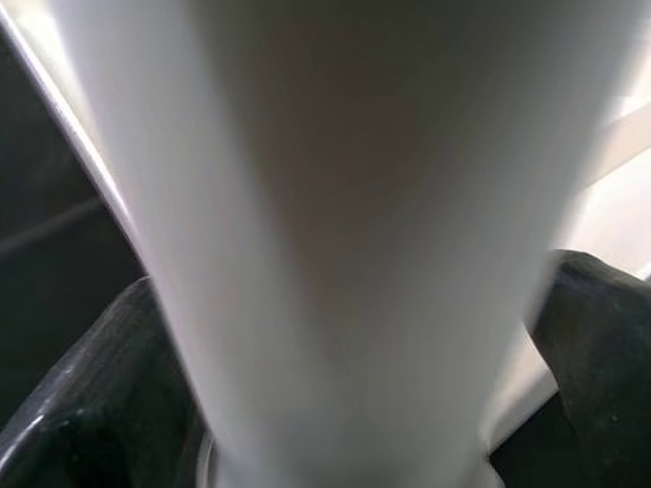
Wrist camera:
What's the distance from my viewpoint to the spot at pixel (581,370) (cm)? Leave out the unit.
7
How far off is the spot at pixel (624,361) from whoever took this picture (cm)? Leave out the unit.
7
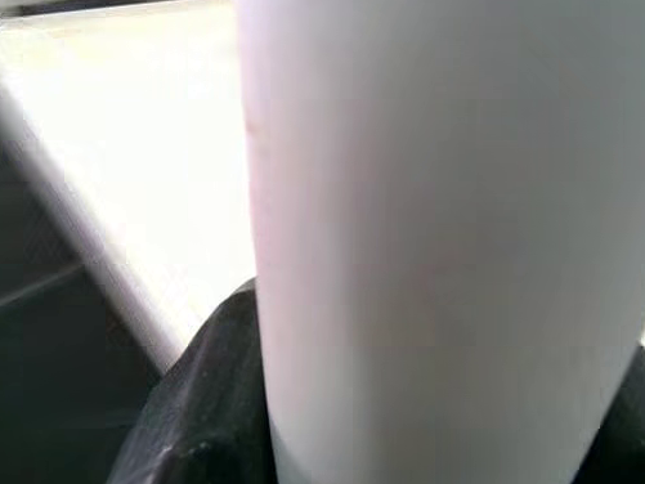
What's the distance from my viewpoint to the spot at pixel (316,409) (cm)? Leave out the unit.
6
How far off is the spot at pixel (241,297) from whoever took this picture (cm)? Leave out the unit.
7
